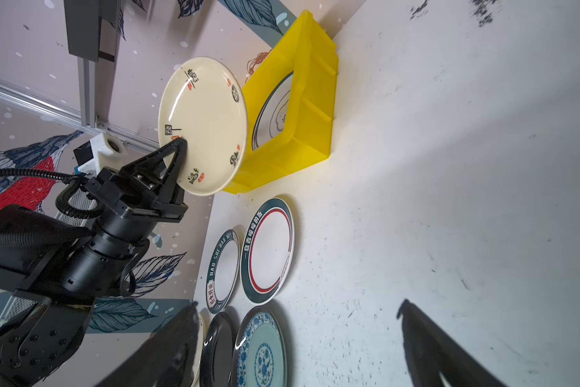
**Question:** Which item is farther from the fingertips of the robot's gripper, the cream plate at (203, 114) or the blue-patterned plate at (259, 356)?
**Answer:** the blue-patterned plate

**Question:** To get to the cream plate at (203, 114) in this view, which way must the yellow plastic bin at (302, 54) slide, left or right?
**Answer:** left

**Question:** Answer up or down. In the frame, which way is the yellow plastic bin at (302, 54) from the blue-patterned plate at (259, 356)?
**Answer:** up

